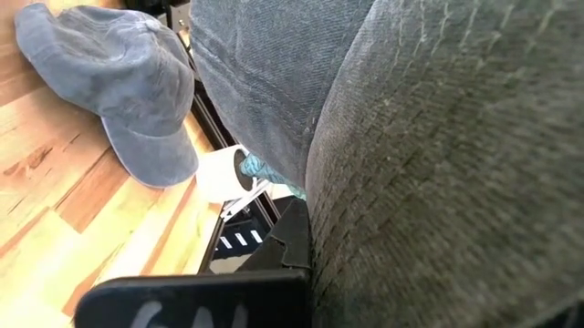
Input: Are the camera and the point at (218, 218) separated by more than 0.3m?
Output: Yes
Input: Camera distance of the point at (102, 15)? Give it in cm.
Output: Approx. 35.3cm
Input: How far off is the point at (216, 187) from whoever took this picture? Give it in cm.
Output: Approx. 52.4cm
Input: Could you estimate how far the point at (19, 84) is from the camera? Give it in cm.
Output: Approx. 28.3cm
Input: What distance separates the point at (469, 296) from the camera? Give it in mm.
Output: Approx. 35mm
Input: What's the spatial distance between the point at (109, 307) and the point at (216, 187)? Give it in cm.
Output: Approx. 50.3cm
